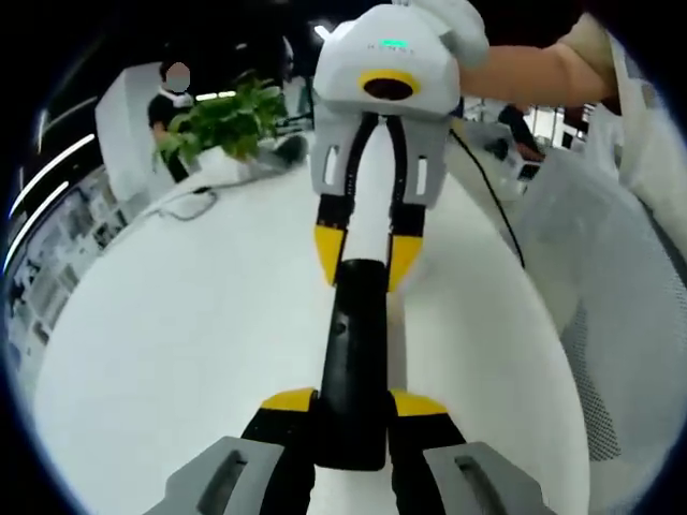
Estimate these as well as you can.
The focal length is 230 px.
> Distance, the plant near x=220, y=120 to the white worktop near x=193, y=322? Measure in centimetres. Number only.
53.5
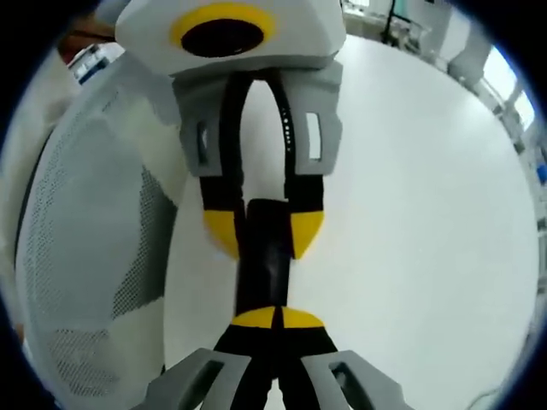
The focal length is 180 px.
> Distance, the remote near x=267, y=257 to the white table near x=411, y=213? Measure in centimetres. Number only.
16.0
